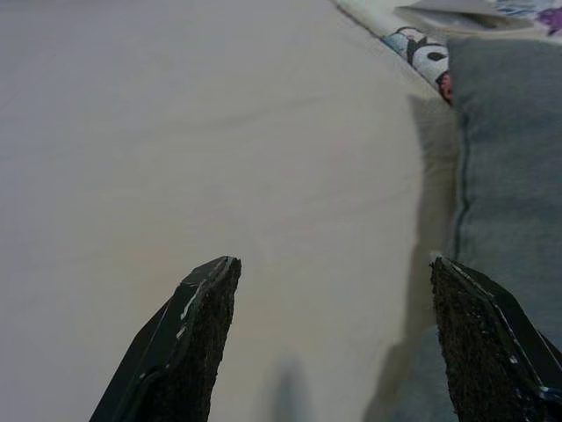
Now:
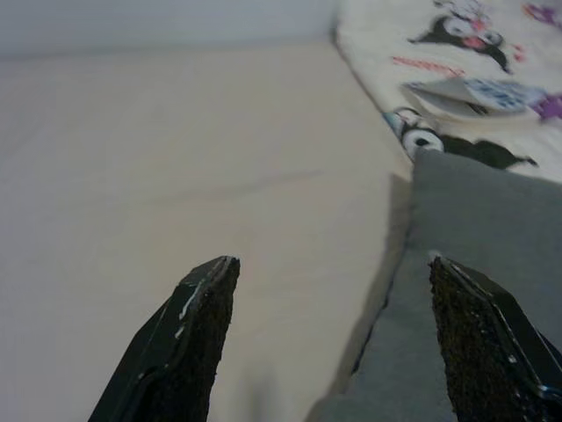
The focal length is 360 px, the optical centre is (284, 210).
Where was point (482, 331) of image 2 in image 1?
on the gripper
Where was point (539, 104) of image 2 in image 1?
[543, 16]
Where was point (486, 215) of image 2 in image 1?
out of view
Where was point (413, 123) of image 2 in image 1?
[419, 39]
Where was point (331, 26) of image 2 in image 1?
out of view
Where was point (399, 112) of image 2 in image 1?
[402, 32]
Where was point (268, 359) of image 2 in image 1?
[313, 307]
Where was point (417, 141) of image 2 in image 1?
[430, 56]
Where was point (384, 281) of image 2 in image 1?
[433, 202]
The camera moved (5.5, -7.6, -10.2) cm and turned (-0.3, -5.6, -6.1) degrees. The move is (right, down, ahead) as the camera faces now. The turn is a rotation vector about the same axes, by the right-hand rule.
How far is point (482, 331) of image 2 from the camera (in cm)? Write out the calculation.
In image 1: it moves with the camera, so can't triangulate
Depth by eye ≈ 7.7 cm
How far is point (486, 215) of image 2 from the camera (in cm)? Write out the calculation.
In image 1: out of view, so can't triangulate
Depth by eye ≈ 35.0 cm
